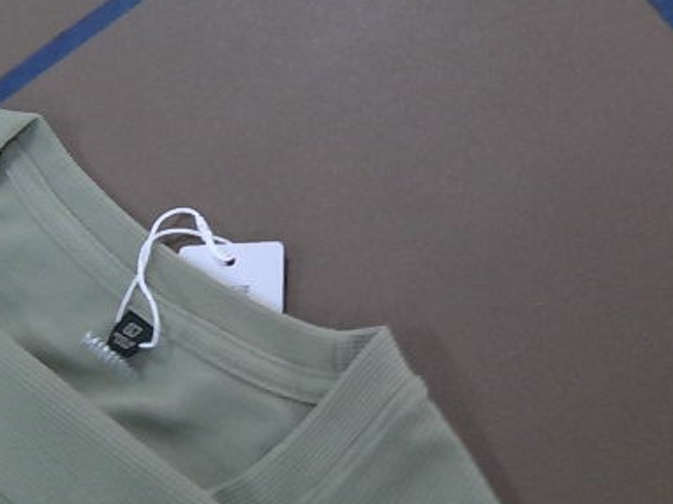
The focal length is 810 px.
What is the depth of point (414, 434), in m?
0.265
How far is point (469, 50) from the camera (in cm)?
29.4
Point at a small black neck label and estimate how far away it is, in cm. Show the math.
Location: (134, 330)
Opposite edges: (115, 352), (142, 320)
Size in pixels = √((142 − 115)² + (352 − 320)²) = 42 px
True size ≈ 1.5 cm
Distance = focal length × true size / size in pixels = 810 × 1.5 / 42 = 28.9 cm
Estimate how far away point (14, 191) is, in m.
0.311
